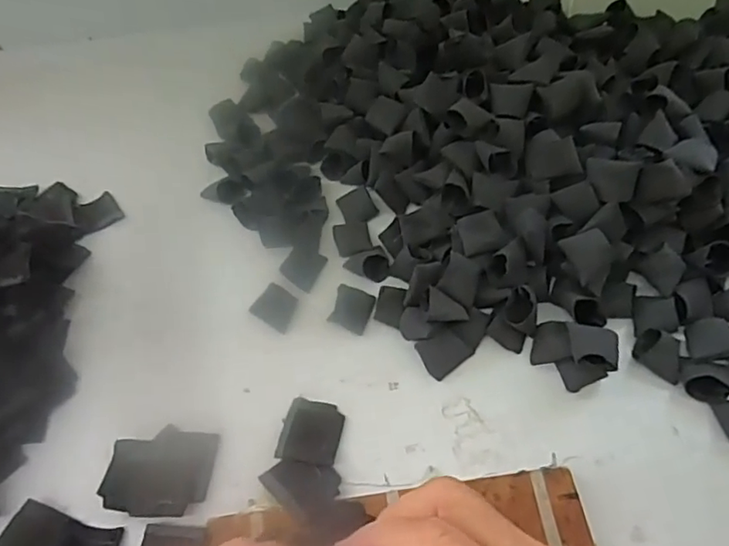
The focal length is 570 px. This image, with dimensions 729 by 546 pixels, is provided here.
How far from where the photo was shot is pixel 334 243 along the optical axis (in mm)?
577

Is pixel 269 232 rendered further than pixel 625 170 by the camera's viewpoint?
Yes

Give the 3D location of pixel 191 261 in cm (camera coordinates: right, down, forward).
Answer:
(-17.8, -1.2, 58.9)

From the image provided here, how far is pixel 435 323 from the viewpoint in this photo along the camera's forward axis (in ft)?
1.599

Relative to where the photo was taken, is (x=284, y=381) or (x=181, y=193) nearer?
(x=284, y=381)

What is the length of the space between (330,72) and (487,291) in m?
0.352

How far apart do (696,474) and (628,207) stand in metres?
0.231

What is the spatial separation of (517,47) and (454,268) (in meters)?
0.266

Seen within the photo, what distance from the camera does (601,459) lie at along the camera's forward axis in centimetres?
44.6

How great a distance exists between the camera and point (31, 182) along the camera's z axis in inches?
25.97

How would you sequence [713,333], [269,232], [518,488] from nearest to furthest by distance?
[518,488] → [713,333] → [269,232]

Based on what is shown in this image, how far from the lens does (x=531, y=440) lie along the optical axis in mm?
454

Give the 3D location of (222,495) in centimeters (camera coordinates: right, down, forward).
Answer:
(-10.9, 17.1, 43.9)

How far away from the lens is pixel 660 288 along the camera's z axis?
0.505 meters

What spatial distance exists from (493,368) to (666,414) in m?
0.140

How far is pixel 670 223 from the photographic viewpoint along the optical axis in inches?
21.24

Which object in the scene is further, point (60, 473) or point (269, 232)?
point (269, 232)

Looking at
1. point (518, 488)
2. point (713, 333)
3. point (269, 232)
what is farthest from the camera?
point (269, 232)

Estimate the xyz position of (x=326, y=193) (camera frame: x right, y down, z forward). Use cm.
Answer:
(-4.1, -8.6, 61.8)

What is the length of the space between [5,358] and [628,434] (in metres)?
0.512

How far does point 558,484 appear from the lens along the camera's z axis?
0.425 metres

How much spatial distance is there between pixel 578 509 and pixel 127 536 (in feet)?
1.098

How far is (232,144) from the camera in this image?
64.7 centimetres
